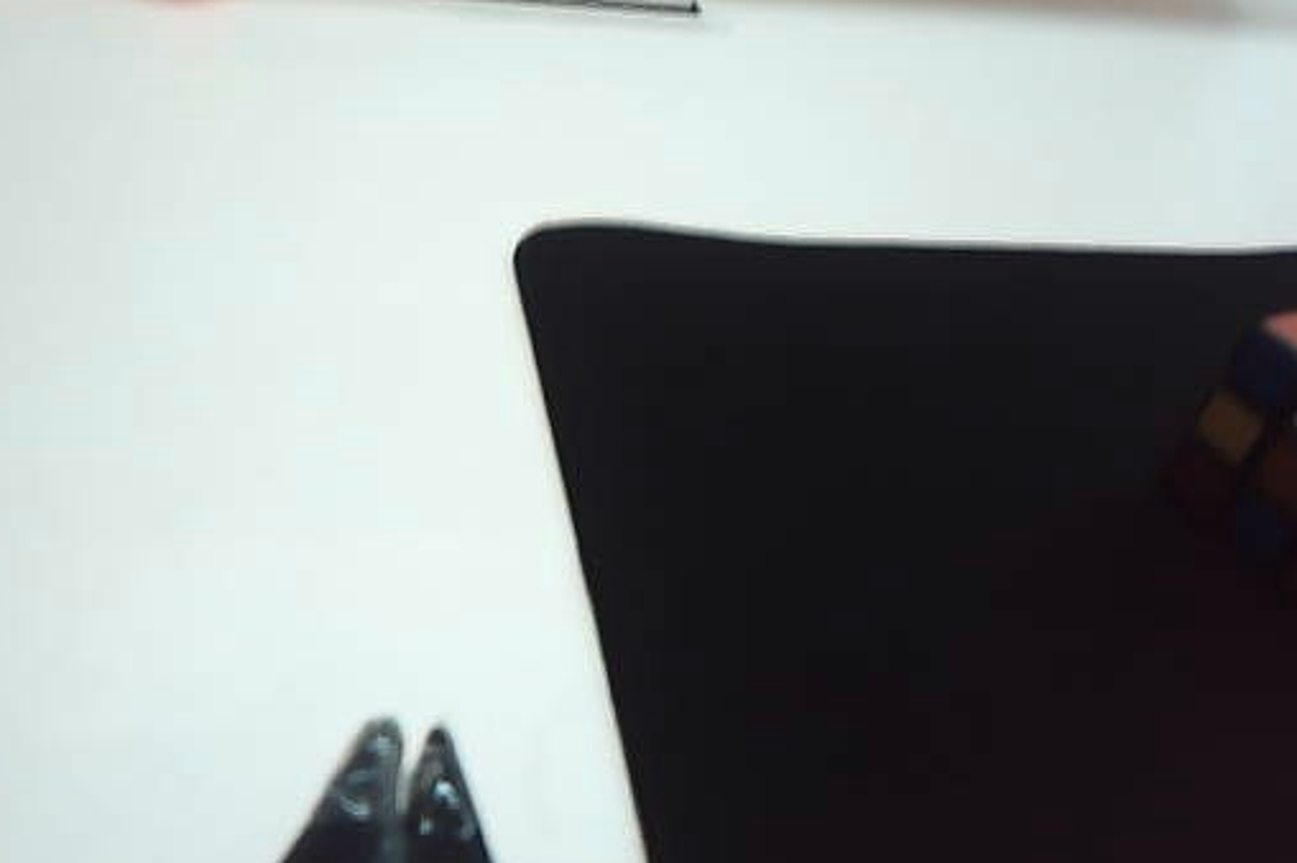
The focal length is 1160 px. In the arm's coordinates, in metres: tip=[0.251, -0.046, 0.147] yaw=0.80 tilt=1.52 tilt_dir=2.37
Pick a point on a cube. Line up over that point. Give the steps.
Cube: at (1262, 437)
Spot straight below the gripper: below the image
Offset right in the image ≈ 0.207 m
Offset up in the image ≈ 0.179 m
Image right, in the arm's axes = (cos(yaw), sin(yaw)) = (cos(0.80), sin(0.80)) = (0.697, 0.717)
Image up, in the arm's axes = (-sin(yaw), cos(yaw)) = (-0.717, 0.697)
Move = offset right · image right + offset up · image up = 0.207 · (0.697, 0.717) + 0.179 · (-0.717, 0.697) = (0.016, 0.273) m
Goal = tip + move = (0.251, -0.046) + (0.016, 0.273) = (0.267, 0.227) m
Distance to move = √(0.016² + 0.273²) = 0.273 m
Lined up before moving (within 0.02 m)? 0.273 ≥ 0.02, so no
